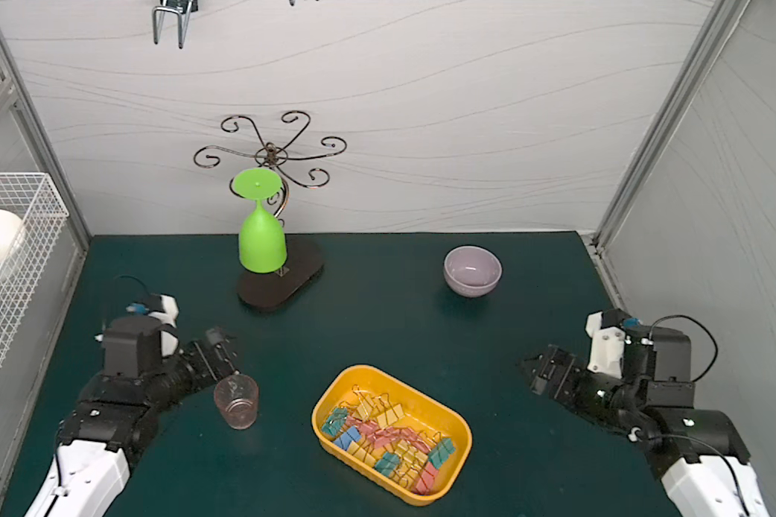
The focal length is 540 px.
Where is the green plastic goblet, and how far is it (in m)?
(263, 235), 0.914 m
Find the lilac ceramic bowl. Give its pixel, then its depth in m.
(470, 270), 1.145 m
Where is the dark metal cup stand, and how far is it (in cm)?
(305, 262), 118.3 cm
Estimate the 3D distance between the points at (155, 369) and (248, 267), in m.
0.350
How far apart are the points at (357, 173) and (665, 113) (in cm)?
58.9
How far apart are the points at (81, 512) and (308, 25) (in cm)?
79.5
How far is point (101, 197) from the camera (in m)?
1.173
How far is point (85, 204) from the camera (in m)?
1.178
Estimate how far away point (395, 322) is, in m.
1.136
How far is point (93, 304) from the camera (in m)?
1.130
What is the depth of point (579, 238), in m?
1.271
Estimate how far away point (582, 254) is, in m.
1.248
